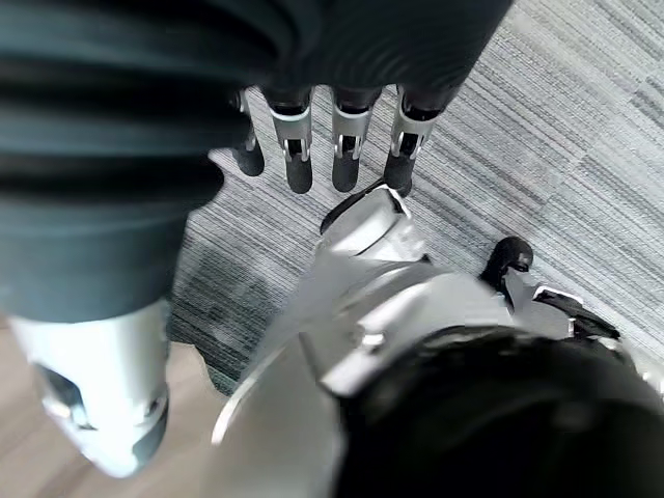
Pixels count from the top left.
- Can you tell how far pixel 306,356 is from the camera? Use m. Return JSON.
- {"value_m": 0.116}
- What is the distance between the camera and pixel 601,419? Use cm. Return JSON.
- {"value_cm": 7.1}
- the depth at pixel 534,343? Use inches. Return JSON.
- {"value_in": 4.0}
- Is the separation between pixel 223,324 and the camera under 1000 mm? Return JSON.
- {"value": true}
